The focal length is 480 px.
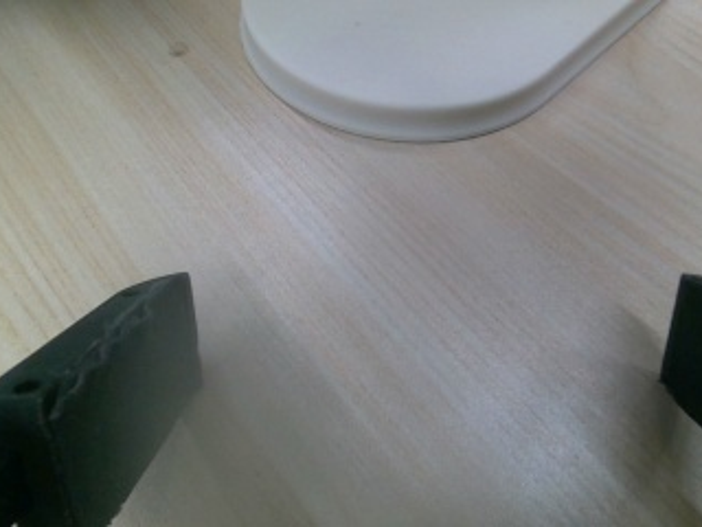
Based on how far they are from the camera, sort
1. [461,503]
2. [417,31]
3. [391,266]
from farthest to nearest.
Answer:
1. [417,31]
2. [391,266]
3. [461,503]

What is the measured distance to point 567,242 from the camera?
0.109m

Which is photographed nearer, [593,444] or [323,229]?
[593,444]

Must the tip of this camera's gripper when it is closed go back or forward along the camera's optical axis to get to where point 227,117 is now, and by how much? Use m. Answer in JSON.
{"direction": "forward", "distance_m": 0.022}

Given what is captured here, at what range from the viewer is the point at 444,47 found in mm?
129

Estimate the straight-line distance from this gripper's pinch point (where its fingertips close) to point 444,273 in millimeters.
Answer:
7

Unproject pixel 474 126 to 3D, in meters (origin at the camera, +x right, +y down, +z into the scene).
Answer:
(0.033, -0.036, 0.124)

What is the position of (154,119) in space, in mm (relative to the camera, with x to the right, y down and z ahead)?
(-53, -39, 134)

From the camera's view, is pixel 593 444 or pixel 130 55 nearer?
pixel 593 444

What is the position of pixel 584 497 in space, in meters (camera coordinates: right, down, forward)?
(0.044, 0.044, 0.085)

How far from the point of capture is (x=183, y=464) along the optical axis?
9.4 cm

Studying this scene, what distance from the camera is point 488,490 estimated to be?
0.286 ft

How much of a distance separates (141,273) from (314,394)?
0.050 metres

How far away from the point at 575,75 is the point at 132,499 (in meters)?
0.149

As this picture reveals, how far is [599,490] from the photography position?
86 millimetres

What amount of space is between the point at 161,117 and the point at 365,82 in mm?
57

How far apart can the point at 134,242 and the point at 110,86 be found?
5.5cm

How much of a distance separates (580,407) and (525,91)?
0.267ft

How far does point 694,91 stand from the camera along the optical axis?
0.127m

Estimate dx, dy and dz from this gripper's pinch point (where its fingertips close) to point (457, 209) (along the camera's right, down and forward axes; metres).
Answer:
(0.009, -0.020, 0.004)

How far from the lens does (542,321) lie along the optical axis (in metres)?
0.101

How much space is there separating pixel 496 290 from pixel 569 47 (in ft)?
0.251

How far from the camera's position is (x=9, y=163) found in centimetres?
13.0

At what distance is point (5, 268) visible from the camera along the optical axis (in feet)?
0.380

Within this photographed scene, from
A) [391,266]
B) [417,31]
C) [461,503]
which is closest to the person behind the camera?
[461,503]

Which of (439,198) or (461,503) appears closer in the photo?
(461,503)

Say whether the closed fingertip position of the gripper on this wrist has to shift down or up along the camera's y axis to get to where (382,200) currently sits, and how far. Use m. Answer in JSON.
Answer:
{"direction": "up", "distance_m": 0.022}
